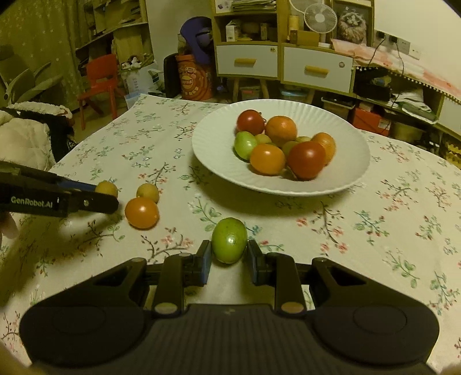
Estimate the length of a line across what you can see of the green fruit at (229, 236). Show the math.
Physical size ~ 3.3 cm
Edge pixels: (224, 264), (233, 217)
Apparent size = sqrt((233 - 224)**2 + (264 - 217)**2) = 48 px
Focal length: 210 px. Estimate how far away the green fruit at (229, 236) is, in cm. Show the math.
Depth = focal length * physical size / apparent size = 210 * 3.3 / 48 = 14.4 cm
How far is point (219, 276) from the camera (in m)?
0.16
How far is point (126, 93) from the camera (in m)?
1.43
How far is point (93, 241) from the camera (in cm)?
19.2
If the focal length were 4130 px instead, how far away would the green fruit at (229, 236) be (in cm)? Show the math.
Depth = focal length * physical size / apparent size = 4130 * 3.3 / 48 = 283.9 cm
